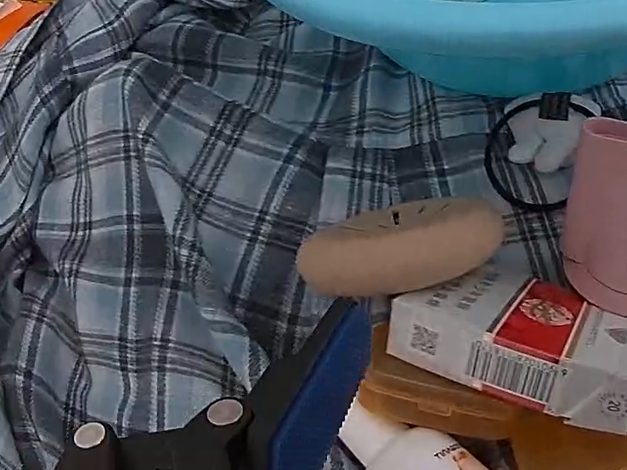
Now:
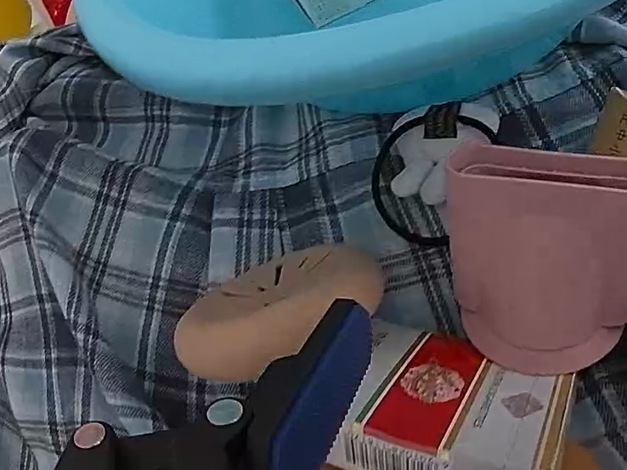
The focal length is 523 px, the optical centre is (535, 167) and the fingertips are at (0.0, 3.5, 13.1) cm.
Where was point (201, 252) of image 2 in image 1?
[313, 195]
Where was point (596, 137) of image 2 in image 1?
out of view
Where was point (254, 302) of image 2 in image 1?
[377, 234]
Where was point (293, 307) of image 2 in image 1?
[422, 238]
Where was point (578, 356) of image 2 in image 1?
out of view
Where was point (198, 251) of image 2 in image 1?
[309, 193]
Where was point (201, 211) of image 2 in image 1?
[315, 158]
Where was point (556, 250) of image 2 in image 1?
out of view
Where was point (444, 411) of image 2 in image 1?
[561, 332]
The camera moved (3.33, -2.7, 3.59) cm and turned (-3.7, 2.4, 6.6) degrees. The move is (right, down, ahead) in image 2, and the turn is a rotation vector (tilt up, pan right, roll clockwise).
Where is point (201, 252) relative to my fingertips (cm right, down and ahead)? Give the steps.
In image 1: (313, 195)
Lens distortion: too large to triangulate
Depth by eye ≈ 19.8 cm
Right of the camera ≈ -15.0 cm
Down from the camera ≈ 3.8 cm
Offset = (right, down, depth) − fingertips = (-15.0, 3.8, 19.8) − (0.0, 3.5, 13.1) = (-15.0, 0.3, 6.7) cm
Would the fingertips close on that exact spot? no
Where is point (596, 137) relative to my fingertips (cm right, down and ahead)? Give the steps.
In image 1: out of view, so can't triangulate
Depth by eye ≈ 19.2 cm
Right of the camera = (x − centre x) × depth ÷ focal length = (596 − 535) × 19.2 ÷ 523 = 2.2 cm
Down from the camera = (y − centre y) × depth ÷ focal length = (137 − 167) × 19.2 ÷ 523 = -1.1 cm
Offset = (right, down, depth) − fingertips = (2.2, -1.1, 19.2) − (0.0, 3.5, 13.1) = (2.2, -4.6, 6.1) cm
Would the fingertips close on that exact spot? no
